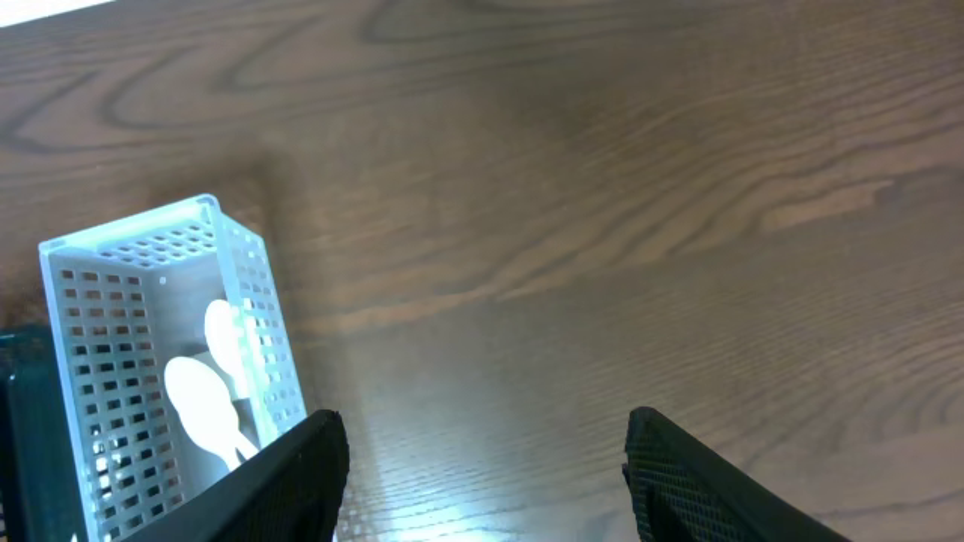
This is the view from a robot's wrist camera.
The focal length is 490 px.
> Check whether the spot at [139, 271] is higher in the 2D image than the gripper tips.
Yes.
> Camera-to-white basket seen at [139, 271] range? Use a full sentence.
The z-distance from the camera to the white basket is 0.395 meters.
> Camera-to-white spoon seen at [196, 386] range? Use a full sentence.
The z-distance from the camera to the white spoon seen at [196, 386] is 0.378 meters.
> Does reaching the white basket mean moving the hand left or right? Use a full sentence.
To reach the white basket, the hand has to go left.
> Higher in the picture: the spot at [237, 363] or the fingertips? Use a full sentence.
In the picture, the spot at [237, 363] appears higher than the fingertips.
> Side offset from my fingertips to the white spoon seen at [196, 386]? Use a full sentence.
The horizontal offset in the image from the tool tip to the white spoon seen at [196, 386] is 0.220 meters left.
